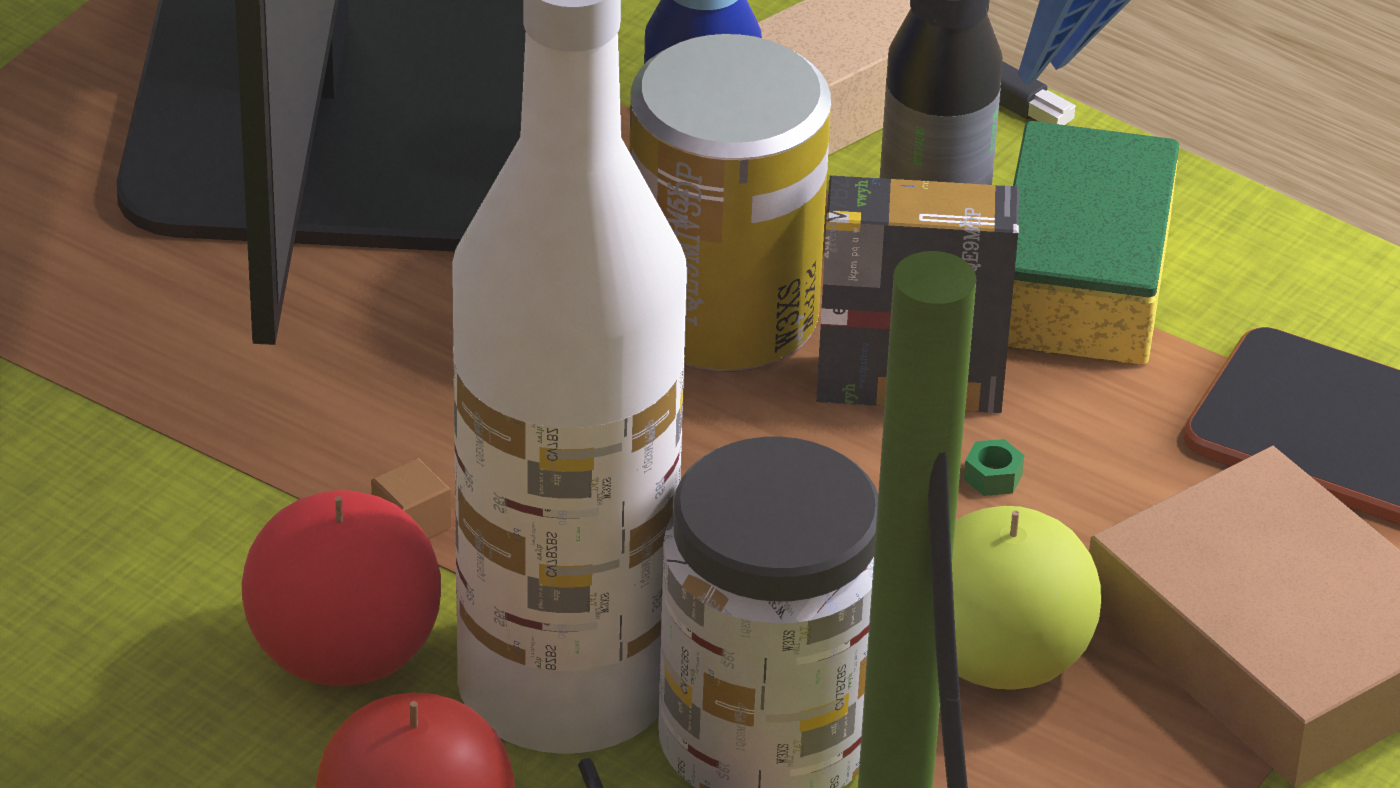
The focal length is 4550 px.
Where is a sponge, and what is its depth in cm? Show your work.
Location: (1090, 240)
Edge pixels: (1018, 234), (1164, 252)
Span in pixels = sqrt((1164 - 1018)^2 + (252 - 234)^2) = 147 px
Real span ≈ 5.6 cm
Distance = focal length * real span / span in pixels = 4550 * 5.6 / 147 = 173.3 cm
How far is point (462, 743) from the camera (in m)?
1.493
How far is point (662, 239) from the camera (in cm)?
146.1
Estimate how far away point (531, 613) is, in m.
1.528
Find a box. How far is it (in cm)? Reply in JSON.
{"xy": [869, 261], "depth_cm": 166.5}
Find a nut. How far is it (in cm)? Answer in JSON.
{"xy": [996, 458], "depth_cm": 168.5}
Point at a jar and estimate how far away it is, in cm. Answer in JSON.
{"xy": [767, 616], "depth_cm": 148.7}
